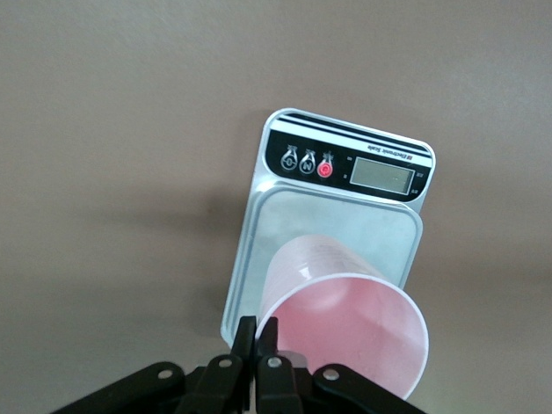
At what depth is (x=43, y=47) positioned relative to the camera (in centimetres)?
22.3

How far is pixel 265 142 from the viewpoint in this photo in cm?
25.1

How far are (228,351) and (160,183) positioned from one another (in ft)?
0.559

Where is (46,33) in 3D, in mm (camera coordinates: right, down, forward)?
(-149, -112, 221)

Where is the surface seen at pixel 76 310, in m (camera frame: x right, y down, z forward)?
(-0.164, 0.085, 0.279)

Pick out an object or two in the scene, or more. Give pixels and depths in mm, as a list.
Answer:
- scale [343,175]: 271 mm
- cup [347,321]: 193 mm

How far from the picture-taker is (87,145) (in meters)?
0.245

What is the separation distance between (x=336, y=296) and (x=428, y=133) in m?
0.174

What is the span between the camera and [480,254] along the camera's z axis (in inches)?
13.57

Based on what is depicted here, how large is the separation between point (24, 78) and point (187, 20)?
0.376 feet

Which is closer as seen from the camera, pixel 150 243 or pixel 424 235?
pixel 150 243

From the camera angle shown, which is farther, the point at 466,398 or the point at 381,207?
the point at 466,398

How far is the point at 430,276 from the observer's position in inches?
13.38

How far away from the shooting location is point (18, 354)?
0.280 meters

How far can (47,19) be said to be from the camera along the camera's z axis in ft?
0.719

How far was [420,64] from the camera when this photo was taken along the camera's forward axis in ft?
0.902

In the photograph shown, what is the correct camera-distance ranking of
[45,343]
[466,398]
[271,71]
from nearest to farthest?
1. [271,71]
2. [45,343]
3. [466,398]

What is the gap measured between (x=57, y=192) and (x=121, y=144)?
59 millimetres
